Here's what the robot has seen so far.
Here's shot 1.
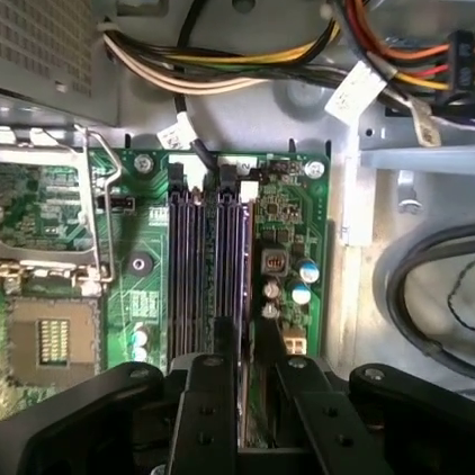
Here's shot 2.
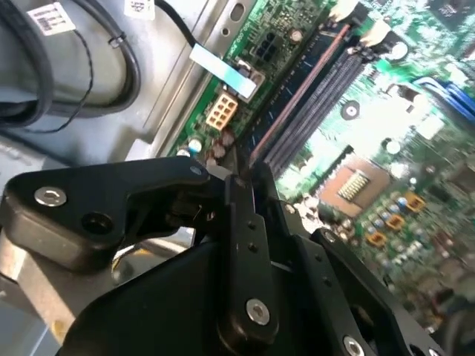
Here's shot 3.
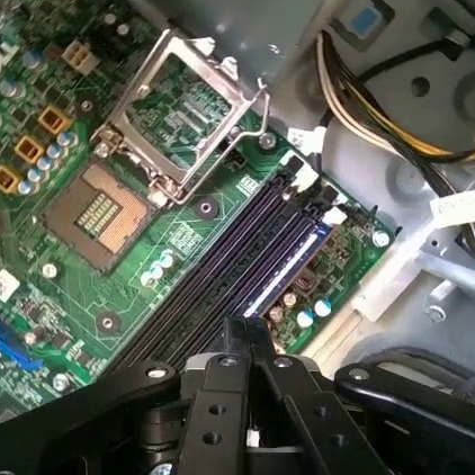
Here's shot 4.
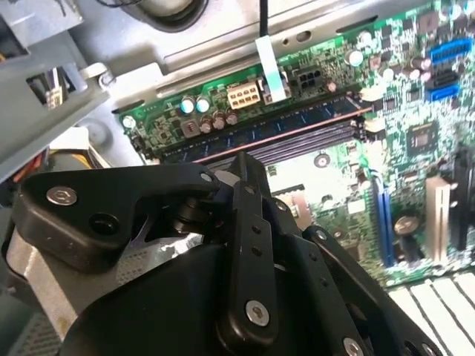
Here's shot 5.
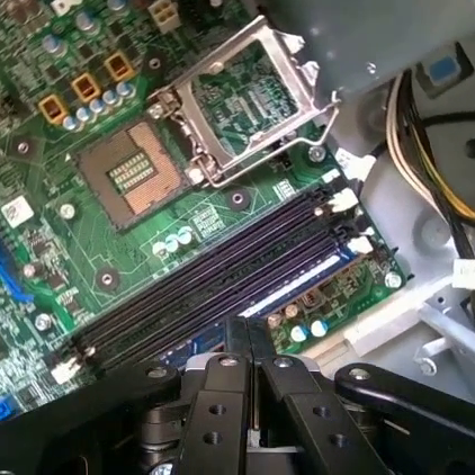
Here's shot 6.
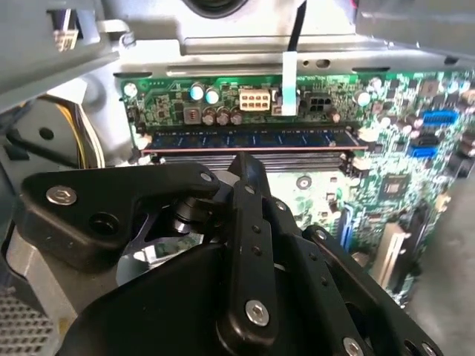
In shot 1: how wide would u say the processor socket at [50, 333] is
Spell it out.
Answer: Forty millimetres.
